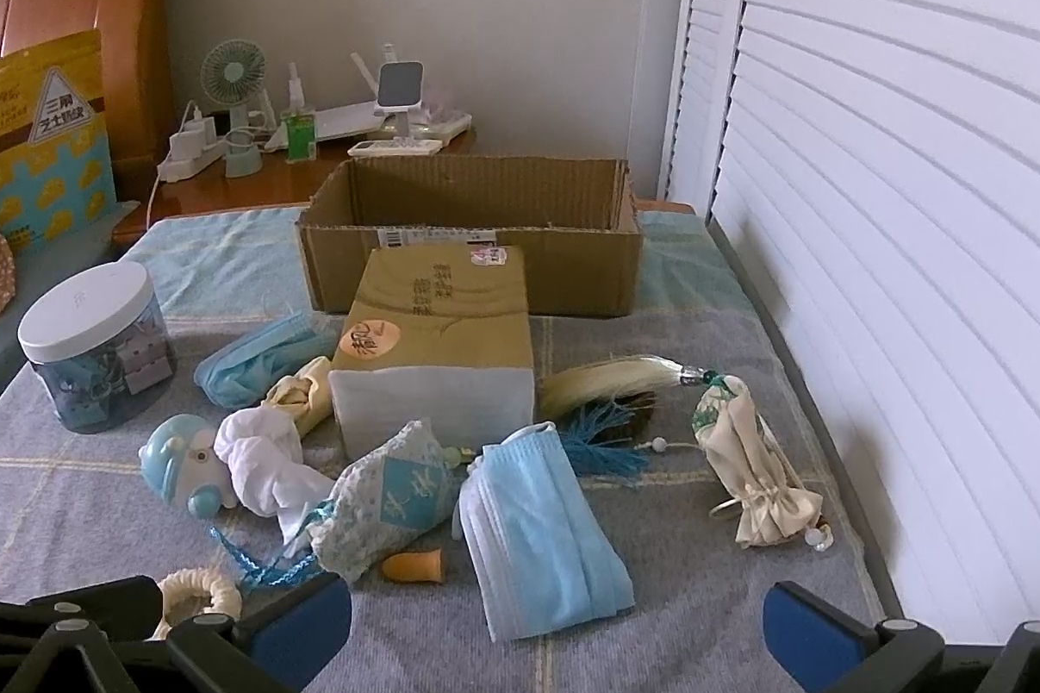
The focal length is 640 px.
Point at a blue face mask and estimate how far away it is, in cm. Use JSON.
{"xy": [550, 572], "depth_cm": 24.9}
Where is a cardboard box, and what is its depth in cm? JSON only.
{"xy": [569, 210], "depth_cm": 50.8}
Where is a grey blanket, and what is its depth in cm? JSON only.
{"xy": [679, 673], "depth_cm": 23.7}
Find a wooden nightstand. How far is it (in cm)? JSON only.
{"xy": [282, 183], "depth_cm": 79.8}
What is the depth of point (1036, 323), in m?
0.185
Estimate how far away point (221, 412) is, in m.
0.349
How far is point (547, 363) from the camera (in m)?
0.390
